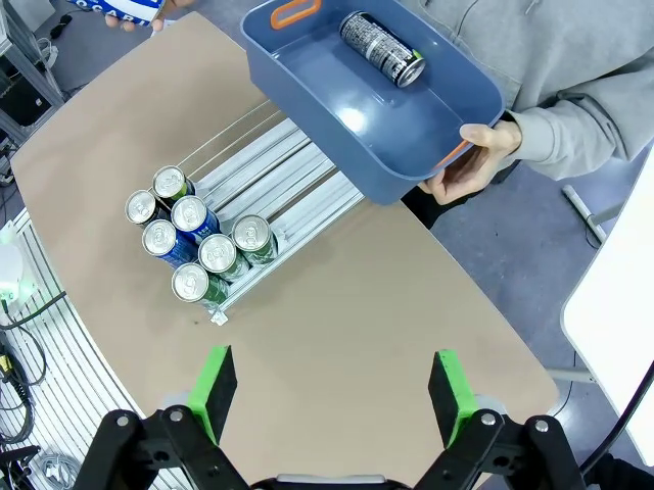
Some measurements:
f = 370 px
- How much distance separates the camera from the spot at pixel <613, 401>? Write numbers in words.
- Fifty-eight centimetres
- What is the depth value of the spot at pixel <554, 127>? Write numbers in words.
- Forty centimetres
- Find the distance between the spot at pixel <482, 304> and the camera. Write numbers in words.
- Sixty-two centimetres
- Am I right that the spot at pixel <115, 385> is closer to the camera than the spot at pixel <236, 401>, or not? Yes or no?
- No
- What's the depth to the spot at pixel <48, 400>? Write numbers in words.
- Sixty-five centimetres
